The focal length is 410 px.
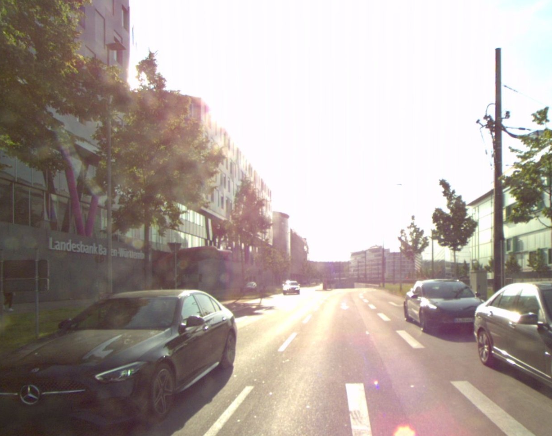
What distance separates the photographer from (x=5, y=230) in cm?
2722

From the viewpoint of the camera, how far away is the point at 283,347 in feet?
32.8

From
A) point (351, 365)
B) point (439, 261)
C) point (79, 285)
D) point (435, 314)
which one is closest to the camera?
point (351, 365)

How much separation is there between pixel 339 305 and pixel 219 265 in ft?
150

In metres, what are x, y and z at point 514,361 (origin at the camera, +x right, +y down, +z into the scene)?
(3.22, 1.90, 4.86)

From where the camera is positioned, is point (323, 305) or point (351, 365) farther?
point (323, 305)

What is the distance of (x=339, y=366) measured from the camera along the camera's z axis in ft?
24.3

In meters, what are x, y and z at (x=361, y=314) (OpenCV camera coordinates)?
(3.99, 4.36, 17.87)

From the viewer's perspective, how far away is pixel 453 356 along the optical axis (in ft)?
24.9

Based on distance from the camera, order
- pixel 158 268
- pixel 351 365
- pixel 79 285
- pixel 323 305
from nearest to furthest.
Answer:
1. pixel 351 365
2. pixel 323 305
3. pixel 79 285
4. pixel 158 268

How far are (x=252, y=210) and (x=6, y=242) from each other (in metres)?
18.9

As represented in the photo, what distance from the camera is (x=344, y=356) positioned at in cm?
838

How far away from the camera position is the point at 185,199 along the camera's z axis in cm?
1987

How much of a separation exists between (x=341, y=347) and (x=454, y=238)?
13.0 meters

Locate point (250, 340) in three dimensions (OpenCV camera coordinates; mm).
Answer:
(-641, 3435, 11351)

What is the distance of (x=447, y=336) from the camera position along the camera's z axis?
10233mm

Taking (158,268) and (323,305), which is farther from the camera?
(158,268)

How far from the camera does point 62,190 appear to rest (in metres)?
34.6

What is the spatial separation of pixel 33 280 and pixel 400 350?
985 cm

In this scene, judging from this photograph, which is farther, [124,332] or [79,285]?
[79,285]

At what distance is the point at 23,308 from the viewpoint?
80.7ft

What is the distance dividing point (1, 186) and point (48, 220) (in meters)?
5.77

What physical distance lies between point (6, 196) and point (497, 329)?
31.6 metres
